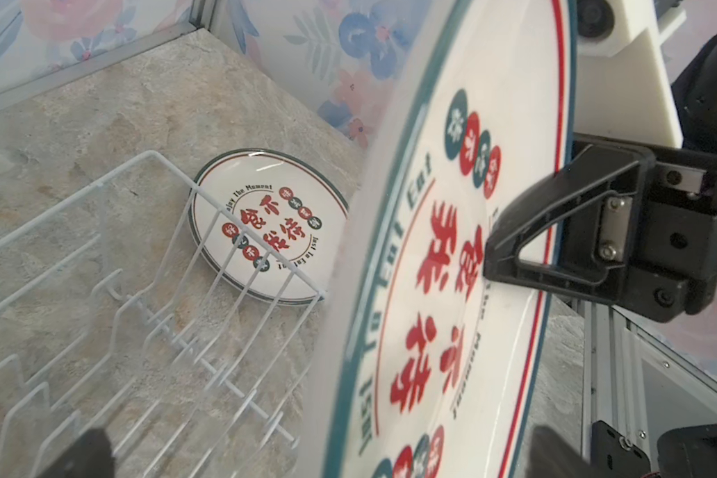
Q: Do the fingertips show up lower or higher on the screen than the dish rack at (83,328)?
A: The fingertips are lower in the image.
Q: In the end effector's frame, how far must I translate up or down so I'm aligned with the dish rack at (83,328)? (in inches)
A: Move 7.3 in down.
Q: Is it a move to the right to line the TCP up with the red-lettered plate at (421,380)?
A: Yes.
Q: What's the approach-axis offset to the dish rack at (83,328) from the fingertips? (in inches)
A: Estimated 9.4 in.
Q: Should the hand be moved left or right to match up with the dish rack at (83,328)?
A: My answer: left.
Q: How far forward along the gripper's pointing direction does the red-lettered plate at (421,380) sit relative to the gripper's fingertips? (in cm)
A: 3.5 cm or so.
